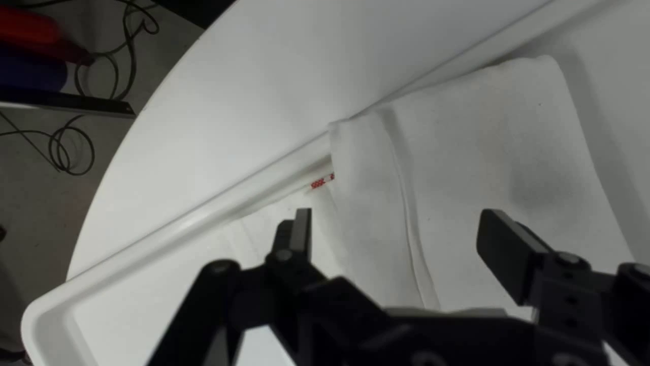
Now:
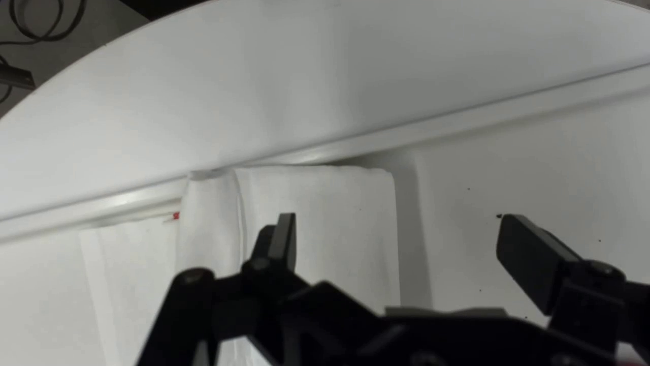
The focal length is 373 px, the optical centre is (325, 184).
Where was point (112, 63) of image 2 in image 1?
[210, 51]
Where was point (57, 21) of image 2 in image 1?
[116, 82]
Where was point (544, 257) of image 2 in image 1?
on the gripper
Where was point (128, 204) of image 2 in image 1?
[266, 184]
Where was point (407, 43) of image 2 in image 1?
out of view
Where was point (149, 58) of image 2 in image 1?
[245, 32]
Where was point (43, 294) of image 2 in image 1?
hidden
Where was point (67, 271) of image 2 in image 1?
hidden
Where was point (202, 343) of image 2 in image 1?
on the gripper
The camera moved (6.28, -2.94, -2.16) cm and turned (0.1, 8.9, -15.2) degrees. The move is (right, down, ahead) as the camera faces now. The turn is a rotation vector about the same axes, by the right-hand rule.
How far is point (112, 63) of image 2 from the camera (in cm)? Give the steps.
Same point in image 1: (210, 51)
Lens distortion: small
Without the rotation = (210, 51) rotated by (-0.1, -8.9, 15.2) degrees = (186, 10)
Disparity in x = 186 - 112 = 74 px
Pixels from centre = 186 - 325 = -139 px
Depth = (focal length * move right - pixels from centre * move ahead) / disparity = (373 * 6.28 - (-139) * (-2.16)) / 74 = (2342.44 - 300.24) / 74 = 2042.2 / 74 = 27.6 cm
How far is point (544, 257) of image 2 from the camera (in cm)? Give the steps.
Same point in image 1: it moves with the camera, so can't triangulate
Estimated depth: about 13.1 cm
